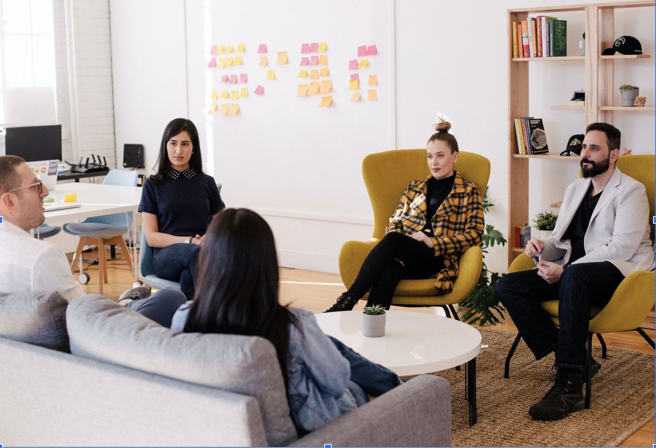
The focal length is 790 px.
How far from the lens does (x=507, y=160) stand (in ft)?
16.2

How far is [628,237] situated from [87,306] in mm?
2397

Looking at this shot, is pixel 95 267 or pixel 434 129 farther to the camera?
pixel 95 267

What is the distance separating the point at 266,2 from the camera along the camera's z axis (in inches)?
235

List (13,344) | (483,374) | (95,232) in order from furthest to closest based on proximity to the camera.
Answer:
(95,232) → (483,374) → (13,344)

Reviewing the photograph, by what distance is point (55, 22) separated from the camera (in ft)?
22.1

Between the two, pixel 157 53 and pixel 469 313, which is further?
pixel 157 53

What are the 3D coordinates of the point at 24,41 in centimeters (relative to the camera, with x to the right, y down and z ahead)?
(-254, -152, 658)

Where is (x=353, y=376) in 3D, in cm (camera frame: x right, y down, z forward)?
(7, 43, 222)

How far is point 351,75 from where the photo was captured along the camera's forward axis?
5.59 metres

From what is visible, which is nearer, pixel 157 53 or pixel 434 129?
pixel 434 129

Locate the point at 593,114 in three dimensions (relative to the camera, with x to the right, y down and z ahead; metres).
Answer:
(1.43, -0.59, 4.24)

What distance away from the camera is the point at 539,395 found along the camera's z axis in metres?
3.37

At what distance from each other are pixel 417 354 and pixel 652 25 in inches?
102

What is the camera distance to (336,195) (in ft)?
19.1

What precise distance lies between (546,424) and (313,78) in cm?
343

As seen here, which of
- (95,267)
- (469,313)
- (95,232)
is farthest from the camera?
(95,267)

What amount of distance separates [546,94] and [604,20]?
57 cm

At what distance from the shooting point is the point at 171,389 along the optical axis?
1.66m

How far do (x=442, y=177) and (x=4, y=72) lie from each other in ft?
13.8

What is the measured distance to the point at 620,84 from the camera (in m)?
4.46

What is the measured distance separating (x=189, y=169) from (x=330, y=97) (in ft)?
6.50

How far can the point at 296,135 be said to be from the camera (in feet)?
19.6
